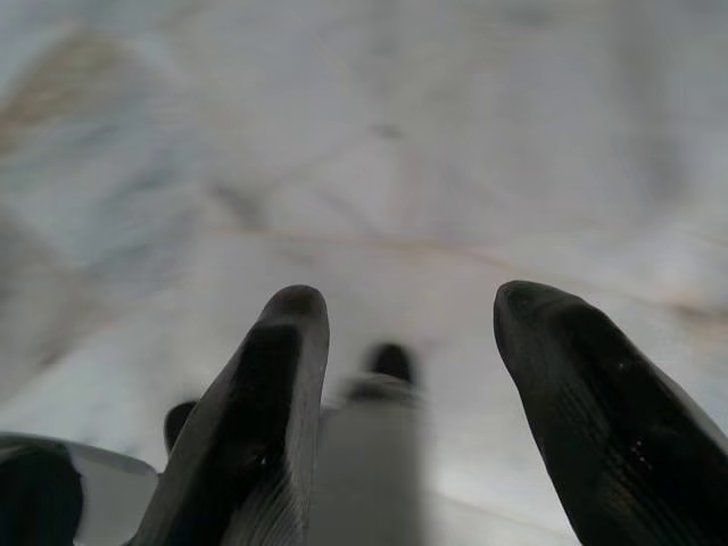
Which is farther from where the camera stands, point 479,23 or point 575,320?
point 479,23

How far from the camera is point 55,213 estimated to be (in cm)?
84.0

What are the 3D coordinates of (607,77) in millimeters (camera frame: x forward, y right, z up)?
(765, 409, 316)

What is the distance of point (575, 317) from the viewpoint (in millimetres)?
74

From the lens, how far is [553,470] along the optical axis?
80 mm

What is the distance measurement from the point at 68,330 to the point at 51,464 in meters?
0.560

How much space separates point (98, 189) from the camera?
32.66 inches

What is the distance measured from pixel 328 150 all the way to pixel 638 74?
0.533 m

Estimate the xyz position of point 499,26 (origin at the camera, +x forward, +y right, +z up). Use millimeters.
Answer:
(771, 231, 405)

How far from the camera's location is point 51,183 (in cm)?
84.2

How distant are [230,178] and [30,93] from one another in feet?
1.367

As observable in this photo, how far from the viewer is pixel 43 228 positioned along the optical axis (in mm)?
843

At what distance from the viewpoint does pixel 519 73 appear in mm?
766

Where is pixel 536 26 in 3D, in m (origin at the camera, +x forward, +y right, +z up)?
(0.771, 0.292, 0.405)

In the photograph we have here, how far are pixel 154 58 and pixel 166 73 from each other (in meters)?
0.036

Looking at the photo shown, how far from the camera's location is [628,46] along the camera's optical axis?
0.768 m

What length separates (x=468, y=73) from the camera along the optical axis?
2.520ft

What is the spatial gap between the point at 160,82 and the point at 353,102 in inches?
13.67

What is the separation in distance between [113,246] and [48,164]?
0.199 metres

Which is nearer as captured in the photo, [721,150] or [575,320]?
[575,320]
